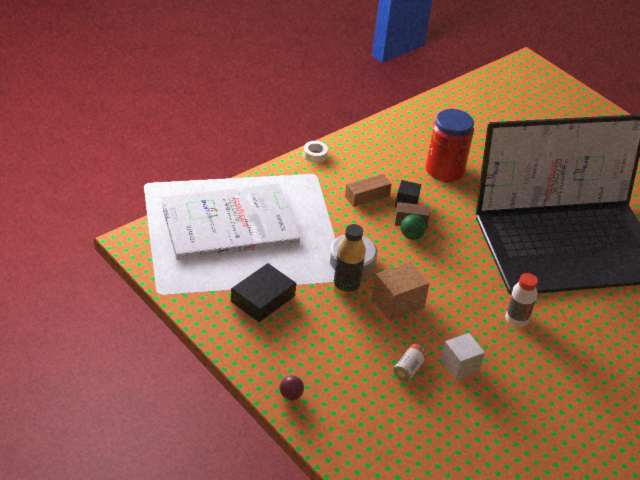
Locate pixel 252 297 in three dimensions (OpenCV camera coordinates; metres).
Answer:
(-0.115, 0.098, 1.947)

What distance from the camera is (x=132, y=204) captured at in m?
3.216

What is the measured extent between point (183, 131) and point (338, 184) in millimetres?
1336

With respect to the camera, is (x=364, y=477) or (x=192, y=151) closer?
(x=364, y=477)

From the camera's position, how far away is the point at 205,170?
132.00 inches

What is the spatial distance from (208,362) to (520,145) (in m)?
0.716

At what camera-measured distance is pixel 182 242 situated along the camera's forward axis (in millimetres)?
2061

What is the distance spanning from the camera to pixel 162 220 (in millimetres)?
2122

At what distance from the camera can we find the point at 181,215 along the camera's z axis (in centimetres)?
211.4

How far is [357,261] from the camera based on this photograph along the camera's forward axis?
1958mm

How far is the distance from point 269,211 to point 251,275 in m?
0.196

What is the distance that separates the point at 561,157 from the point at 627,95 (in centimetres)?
179.1

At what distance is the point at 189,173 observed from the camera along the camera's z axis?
333.7cm

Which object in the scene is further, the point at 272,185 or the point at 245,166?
the point at 245,166

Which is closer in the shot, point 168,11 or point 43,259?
point 43,259

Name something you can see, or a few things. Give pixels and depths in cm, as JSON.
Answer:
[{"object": "block", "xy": [411, 210], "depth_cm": 214.9}]

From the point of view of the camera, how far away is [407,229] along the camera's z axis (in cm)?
211.3

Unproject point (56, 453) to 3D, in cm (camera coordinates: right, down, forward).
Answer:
(-59.5, 48.2, 257.9)
